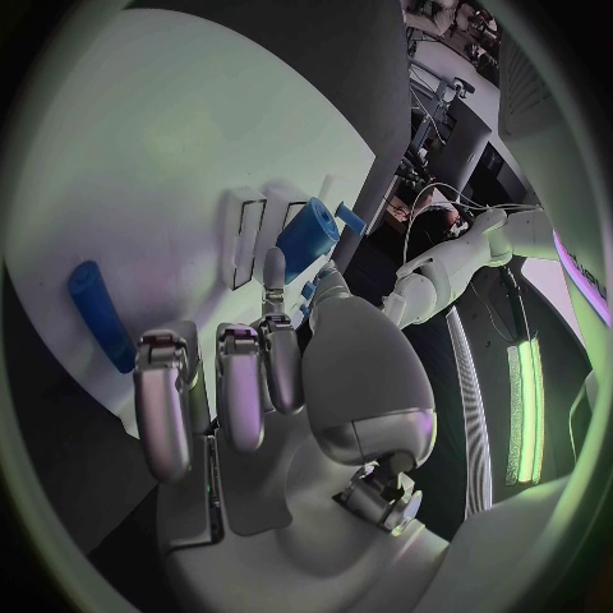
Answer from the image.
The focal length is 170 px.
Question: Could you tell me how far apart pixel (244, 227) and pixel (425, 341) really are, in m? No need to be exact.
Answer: That's roughly 2.20 metres.

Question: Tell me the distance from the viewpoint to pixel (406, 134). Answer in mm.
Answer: Somewhere near 339 millimetres.

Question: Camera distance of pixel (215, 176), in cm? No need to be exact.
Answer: Around 7 centimetres.

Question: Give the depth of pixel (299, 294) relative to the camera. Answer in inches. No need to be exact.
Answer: It's about 12 inches away.

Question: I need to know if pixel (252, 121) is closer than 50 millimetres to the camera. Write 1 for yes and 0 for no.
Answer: 0

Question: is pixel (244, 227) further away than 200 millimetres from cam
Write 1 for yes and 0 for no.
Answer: 0

